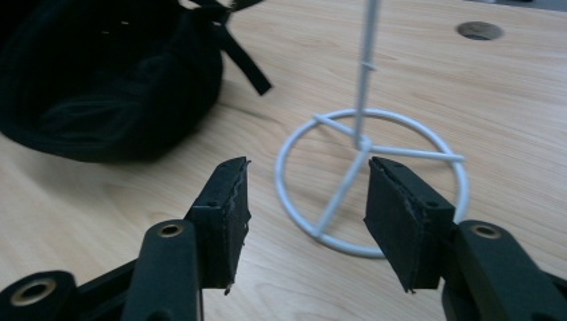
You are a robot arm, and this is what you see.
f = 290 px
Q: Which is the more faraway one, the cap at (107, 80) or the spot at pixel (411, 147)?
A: the cap at (107, 80)
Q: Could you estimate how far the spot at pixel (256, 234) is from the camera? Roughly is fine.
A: 8 inches
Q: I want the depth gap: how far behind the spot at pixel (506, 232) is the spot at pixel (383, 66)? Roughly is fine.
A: 10 inches
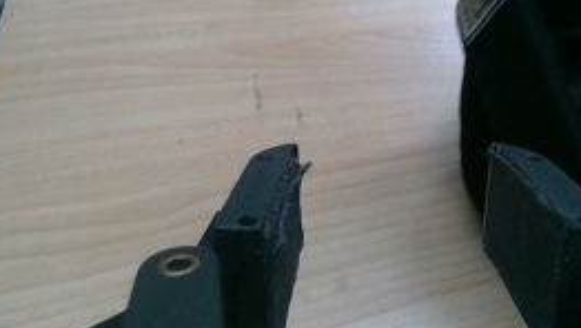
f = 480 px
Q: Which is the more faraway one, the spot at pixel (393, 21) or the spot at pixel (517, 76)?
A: the spot at pixel (393, 21)
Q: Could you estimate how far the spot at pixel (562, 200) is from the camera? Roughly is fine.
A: 3 inches
